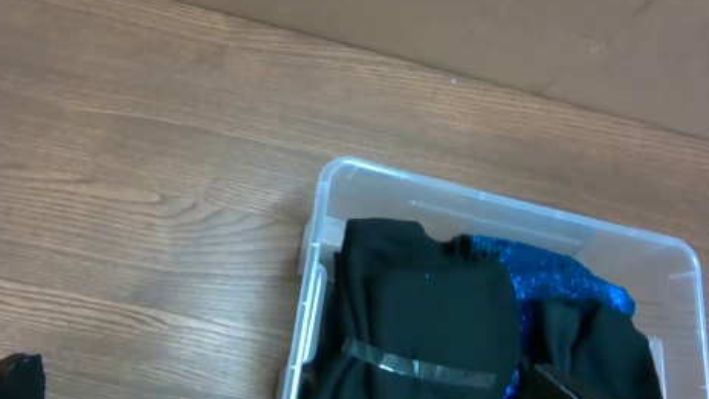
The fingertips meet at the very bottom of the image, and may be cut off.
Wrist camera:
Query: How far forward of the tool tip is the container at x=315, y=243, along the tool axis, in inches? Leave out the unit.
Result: 11.9
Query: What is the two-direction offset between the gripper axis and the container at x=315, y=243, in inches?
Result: 1.1 right; 5.6 down
